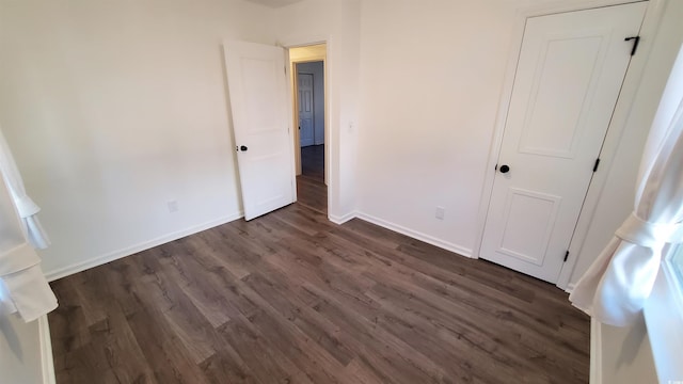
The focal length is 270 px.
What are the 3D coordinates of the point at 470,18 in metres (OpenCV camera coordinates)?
(1.03, -1.39, 2.19)

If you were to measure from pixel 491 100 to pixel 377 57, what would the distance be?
4.03 ft

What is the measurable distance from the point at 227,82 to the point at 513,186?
2979 mm

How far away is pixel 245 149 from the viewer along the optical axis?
124 inches

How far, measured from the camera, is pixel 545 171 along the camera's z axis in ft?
6.97

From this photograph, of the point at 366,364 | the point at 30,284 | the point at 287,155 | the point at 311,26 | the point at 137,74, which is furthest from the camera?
the point at 287,155

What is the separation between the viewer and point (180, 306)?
80.5 inches

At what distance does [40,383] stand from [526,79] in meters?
3.48

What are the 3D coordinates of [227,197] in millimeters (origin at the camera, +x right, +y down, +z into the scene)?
(-1406, 73, 3363)

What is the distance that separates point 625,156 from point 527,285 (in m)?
1.18

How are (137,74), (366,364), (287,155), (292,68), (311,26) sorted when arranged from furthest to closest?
(292,68), (287,155), (311,26), (137,74), (366,364)

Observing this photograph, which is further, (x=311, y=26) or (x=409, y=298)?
(x=311, y=26)

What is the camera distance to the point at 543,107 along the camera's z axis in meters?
2.03

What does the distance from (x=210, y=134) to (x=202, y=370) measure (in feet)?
7.56

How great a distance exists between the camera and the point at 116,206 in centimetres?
254

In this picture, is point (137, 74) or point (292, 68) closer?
point (137, 74)

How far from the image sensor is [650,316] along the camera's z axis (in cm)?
102

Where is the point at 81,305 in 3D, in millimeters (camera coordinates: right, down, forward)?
(-1953, 854, 2043)

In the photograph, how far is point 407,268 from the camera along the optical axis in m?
2.52

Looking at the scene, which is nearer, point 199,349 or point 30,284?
point 30,284

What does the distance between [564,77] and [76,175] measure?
3885 millimetres

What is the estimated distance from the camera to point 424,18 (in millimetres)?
2414

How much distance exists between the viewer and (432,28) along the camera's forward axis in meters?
2.38
